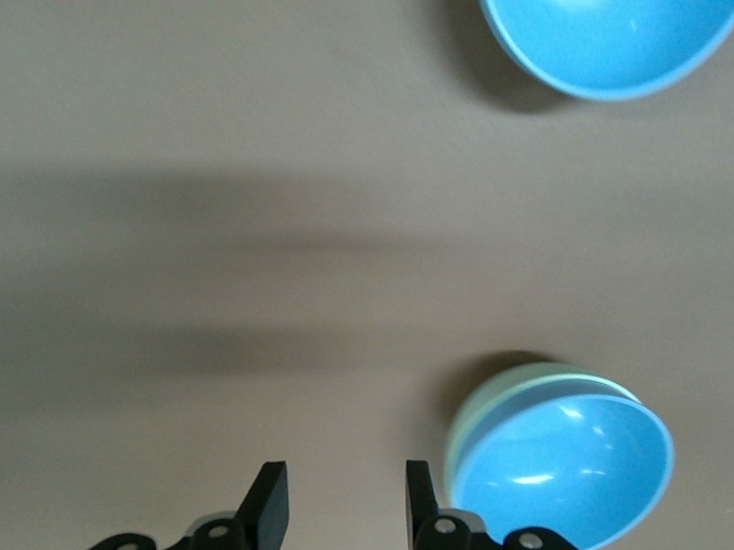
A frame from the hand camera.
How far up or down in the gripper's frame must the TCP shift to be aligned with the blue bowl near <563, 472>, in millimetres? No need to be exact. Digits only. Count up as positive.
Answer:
-71
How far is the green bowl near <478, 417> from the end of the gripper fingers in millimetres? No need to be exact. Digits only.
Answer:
149
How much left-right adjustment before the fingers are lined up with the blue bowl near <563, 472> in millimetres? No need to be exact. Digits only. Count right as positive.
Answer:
+141
